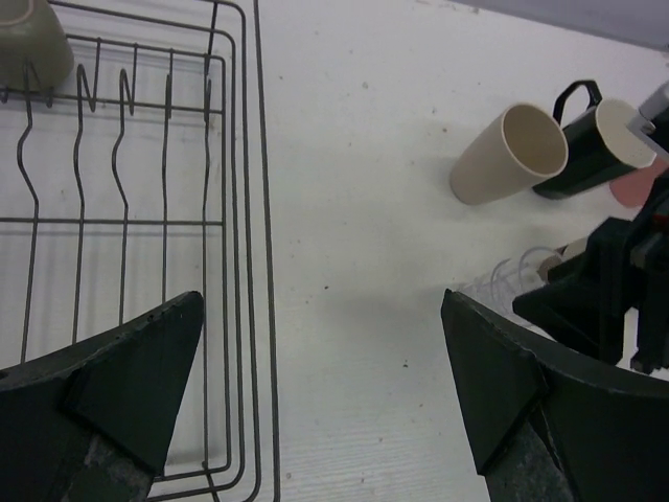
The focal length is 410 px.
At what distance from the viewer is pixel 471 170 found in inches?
16.40

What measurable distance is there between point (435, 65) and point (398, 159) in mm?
154

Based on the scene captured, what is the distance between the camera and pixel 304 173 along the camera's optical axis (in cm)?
40.4

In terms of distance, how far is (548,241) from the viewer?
1.597ft

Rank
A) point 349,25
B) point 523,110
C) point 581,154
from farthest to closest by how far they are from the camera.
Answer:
point 349,25 → point 581,154 → point 523,110

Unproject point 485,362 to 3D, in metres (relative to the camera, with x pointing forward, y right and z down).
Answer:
(0.098, 0.035, 0.026)

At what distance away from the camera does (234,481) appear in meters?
0.312

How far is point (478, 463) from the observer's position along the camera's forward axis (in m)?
0.112

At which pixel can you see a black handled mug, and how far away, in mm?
[585, 146], 420 mm

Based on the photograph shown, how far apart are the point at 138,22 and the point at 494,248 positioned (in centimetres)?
43.5

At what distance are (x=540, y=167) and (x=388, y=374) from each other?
25.3cm

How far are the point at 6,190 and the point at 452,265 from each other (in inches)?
15.87

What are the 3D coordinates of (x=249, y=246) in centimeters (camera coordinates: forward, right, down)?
(36.4, -8.2, -0.7)

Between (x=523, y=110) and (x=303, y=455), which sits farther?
(x=523, y=110)

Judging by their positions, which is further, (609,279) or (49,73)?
(49,73)

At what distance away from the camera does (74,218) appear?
1.075 feet

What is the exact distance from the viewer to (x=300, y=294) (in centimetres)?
37.0

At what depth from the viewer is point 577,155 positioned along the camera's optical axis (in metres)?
0.431

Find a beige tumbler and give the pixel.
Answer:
(512, 152)
